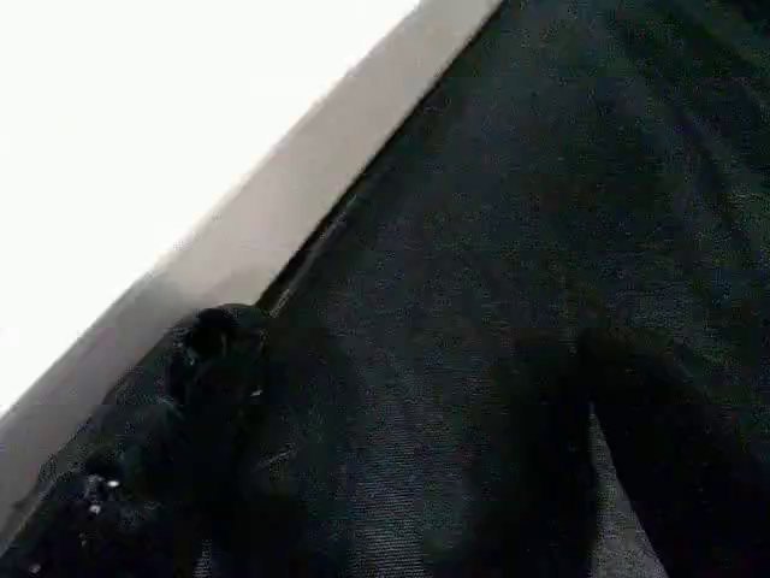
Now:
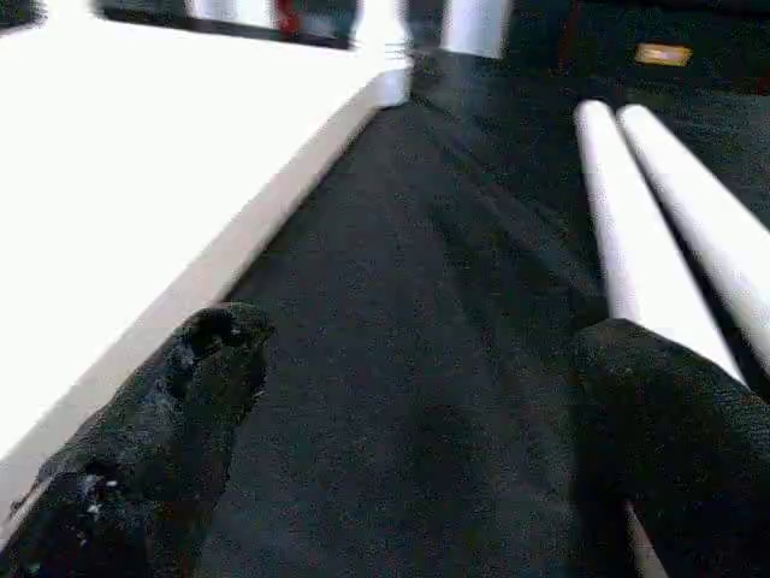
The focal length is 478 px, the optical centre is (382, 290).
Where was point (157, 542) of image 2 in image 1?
on the gripper
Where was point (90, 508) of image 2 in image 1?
on the gripper
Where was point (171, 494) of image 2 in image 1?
on the gripper
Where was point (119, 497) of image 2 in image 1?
on the gripper
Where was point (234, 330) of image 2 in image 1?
on the gripper
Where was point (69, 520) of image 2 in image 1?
on the gripper
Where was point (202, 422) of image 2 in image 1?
on the gripper
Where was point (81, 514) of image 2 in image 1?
on the gripper
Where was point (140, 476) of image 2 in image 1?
on the gripper
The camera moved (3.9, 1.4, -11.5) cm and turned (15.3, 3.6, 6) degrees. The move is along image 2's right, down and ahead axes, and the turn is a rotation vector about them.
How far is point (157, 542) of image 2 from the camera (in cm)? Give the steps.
In image 1: it moves with the camera, so can't triangulate
Depth: about 6.1 cm
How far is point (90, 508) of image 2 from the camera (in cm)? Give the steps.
In image 1: it moves with the camera, so can't triangulate
Depth: about 5.5 cm
